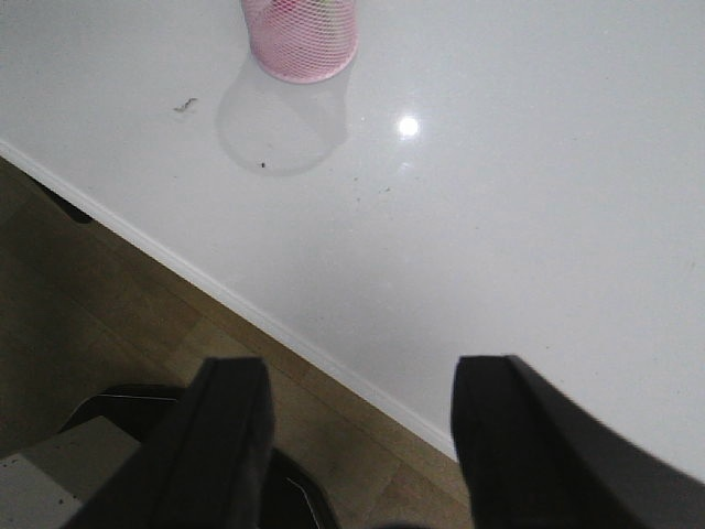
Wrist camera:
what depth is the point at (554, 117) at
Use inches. 15.2 inches
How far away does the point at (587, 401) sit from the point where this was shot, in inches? 12.6 inches
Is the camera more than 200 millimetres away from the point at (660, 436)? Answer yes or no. Yes
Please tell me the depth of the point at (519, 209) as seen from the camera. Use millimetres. 363 millimetres
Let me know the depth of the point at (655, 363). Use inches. 12.9 inches
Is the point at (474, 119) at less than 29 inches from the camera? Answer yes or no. Yes
